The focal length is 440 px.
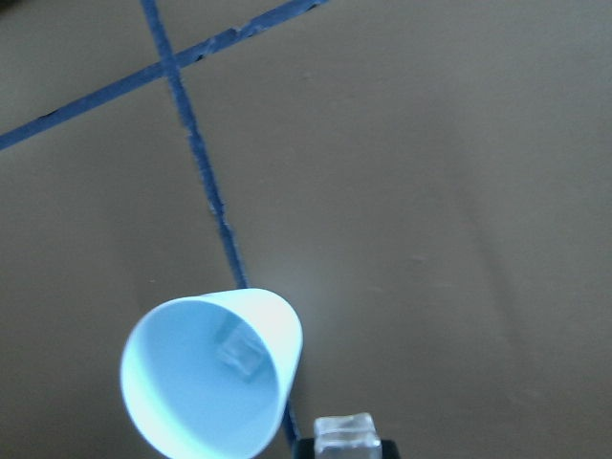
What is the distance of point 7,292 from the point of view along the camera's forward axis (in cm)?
31.5

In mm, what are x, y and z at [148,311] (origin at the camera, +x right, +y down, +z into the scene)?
(-105, 55, 292)

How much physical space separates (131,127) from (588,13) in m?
0.273

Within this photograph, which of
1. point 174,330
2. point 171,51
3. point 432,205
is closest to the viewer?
point 174,330

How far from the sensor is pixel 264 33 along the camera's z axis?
267 mm

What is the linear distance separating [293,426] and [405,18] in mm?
251

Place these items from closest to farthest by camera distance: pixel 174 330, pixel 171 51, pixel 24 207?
pixel 174 330 → pixel 171 51 → pixel 24 207

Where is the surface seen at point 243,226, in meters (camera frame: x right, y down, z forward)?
(-0.040, -0.001, 0.276)

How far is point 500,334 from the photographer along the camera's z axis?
24.7cm

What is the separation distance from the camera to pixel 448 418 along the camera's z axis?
25.5 cm

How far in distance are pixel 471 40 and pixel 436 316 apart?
15.6cm

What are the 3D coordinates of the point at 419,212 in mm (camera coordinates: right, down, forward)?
(64, -9, 253)

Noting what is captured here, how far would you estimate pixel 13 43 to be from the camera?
0.997ft

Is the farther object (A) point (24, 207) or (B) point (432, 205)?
(A) point (24, 207)

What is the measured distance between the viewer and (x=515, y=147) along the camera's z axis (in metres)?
0.241

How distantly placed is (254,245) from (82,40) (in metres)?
0.179

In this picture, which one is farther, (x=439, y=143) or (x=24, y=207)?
(x=24, y=207)

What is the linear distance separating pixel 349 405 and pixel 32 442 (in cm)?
23.3

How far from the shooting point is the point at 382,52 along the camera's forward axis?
254 mm

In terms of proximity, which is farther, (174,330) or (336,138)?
(336,138)

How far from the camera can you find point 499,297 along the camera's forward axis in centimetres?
24.6

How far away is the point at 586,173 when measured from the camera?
0.771 feet

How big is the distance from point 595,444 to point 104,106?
1.166 feet
